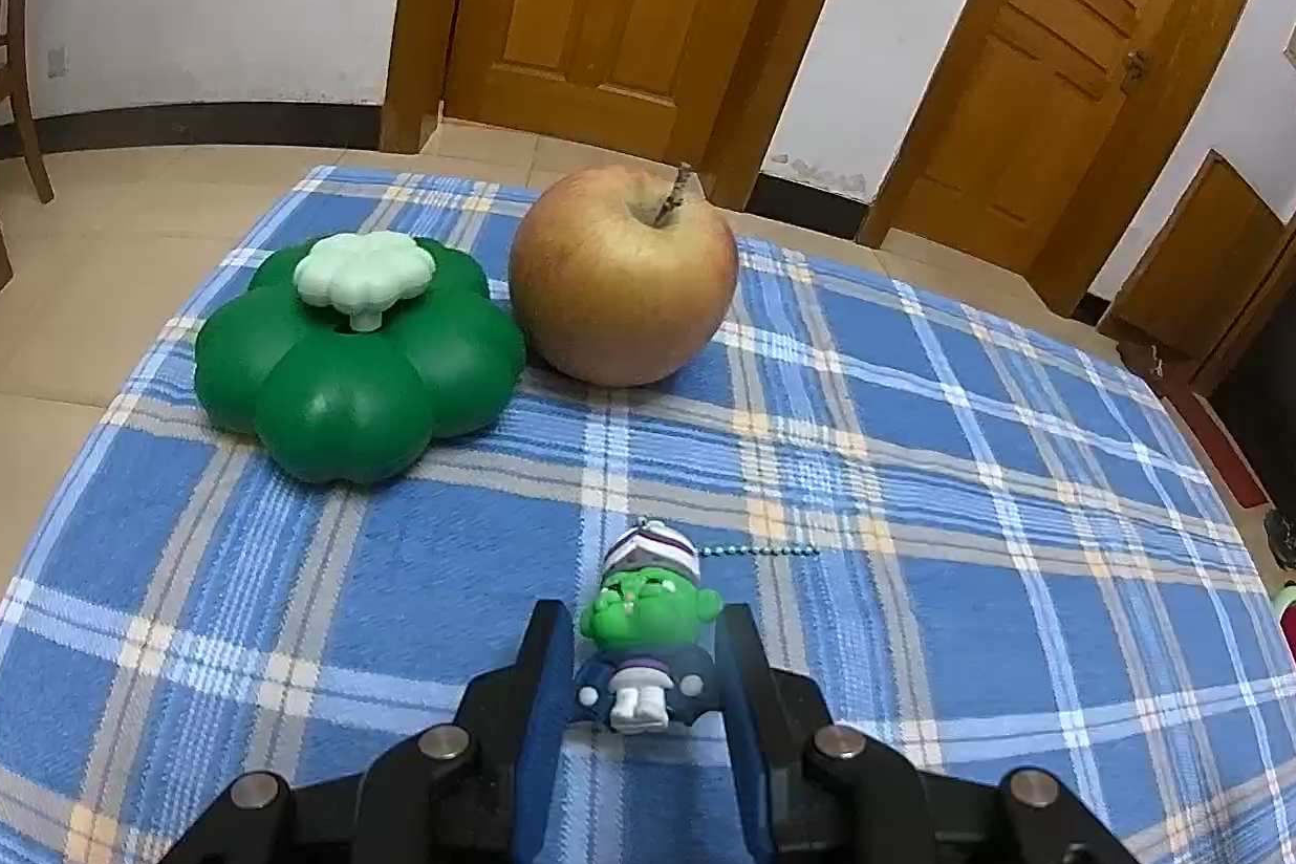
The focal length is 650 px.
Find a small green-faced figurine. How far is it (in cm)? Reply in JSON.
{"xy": [649, 672], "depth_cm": 11.0}
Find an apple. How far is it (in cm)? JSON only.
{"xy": [620, 265], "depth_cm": 16.7}
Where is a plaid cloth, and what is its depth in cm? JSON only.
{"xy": [1034, 583], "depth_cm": 19.6}
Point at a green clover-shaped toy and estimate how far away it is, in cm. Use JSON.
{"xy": [341, 403], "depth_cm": 14.1}
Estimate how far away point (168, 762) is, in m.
0.093
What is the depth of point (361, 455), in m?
0.144
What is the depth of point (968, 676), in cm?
16.3
